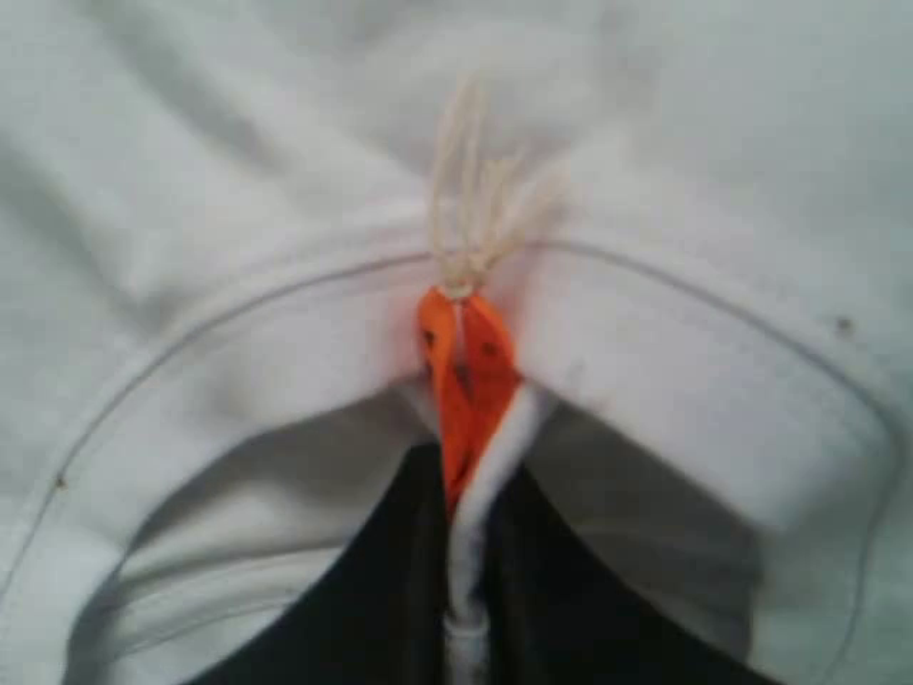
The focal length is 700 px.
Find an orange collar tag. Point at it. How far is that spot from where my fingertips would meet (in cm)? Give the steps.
Where the fingertips would meet: at (463, 498), depth ~ 12.0 cm
Orange collar tag: at (471, 400), depth ~ 10.7 cm
Ahead = object depth - fingertip depth = 10.7 - 12.0 = -1.3 cm
Right of the fingertips ~ 0.1 cm
Down from the fingertips ~ -1.8 cm
Distance = sqrt(ahead**2 + right**2 + down**2) = sqrt((-1.3)**2 + 0.1**2 + (-1.8)**2) = 2.2 cm
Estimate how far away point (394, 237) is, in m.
0.111
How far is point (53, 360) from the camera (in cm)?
12.1
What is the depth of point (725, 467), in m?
0.113
